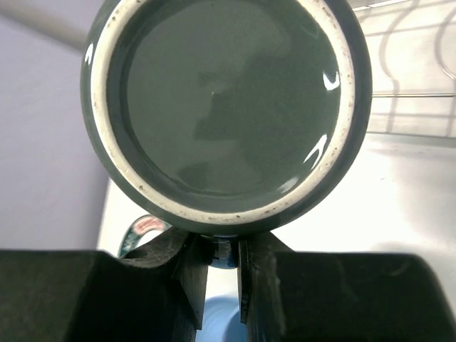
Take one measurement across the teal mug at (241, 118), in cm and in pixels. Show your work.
Physical size ≈ 8.0 cm
Edges: (85, 118), (368, 118)
Size in pixels = 368 − 85 = 283 px
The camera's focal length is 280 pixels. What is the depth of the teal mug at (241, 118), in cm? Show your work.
Distance from the camera = focal length × physical size / size in pixels = 280 × 8.0 / 283 = 7.9 cm
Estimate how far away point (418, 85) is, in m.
0.256
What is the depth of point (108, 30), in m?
0.074
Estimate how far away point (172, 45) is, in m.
0.078
